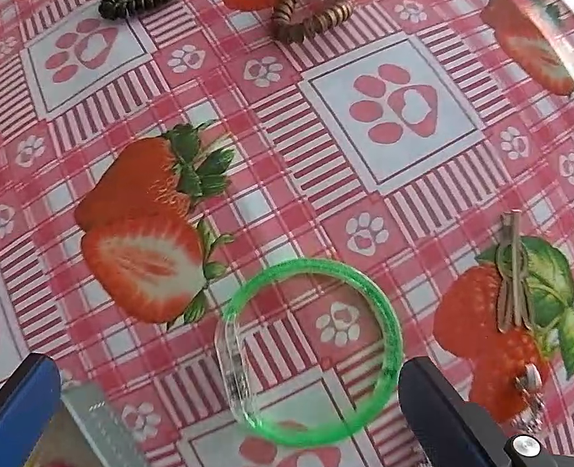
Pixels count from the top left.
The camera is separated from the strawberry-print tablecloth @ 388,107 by 7.4 in.
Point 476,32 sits 7.9 in from the camera.
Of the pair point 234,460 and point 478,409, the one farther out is point 234,460.
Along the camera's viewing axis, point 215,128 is 7.3 in out.
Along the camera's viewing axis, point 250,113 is 7.3 in out.
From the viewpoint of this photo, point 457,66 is 7.6 in away.
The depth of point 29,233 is 6.8 in.
